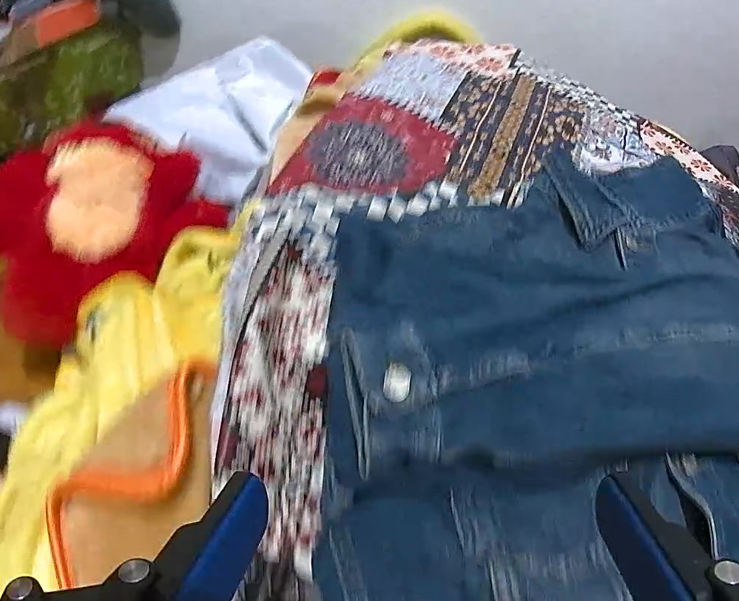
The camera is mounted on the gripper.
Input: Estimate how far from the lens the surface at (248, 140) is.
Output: 67.1 cm
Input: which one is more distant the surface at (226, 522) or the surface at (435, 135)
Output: The surface at (435, 135)
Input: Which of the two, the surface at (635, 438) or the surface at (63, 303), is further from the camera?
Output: The surface at (63, 303)
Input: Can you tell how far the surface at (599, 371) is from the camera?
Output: 27.3 cm
